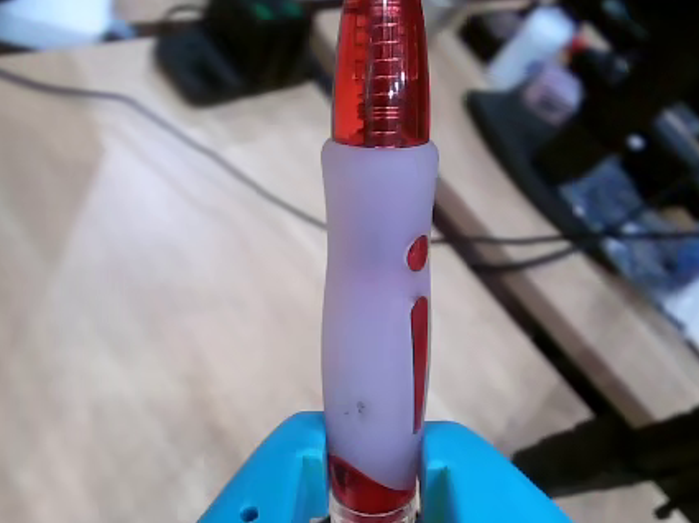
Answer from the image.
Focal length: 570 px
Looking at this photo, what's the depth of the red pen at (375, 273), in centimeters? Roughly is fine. I'd say 12 cm.
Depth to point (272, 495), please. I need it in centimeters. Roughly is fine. Its depth is about 11 cm.
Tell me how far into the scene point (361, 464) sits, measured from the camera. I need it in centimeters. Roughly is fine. Somewhere near 13 cm.
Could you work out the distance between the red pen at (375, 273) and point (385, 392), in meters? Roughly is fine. Estimated: 0.03 m.
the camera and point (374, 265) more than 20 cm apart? no
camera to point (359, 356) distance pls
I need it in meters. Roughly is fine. Somewhere near 0.12 m.
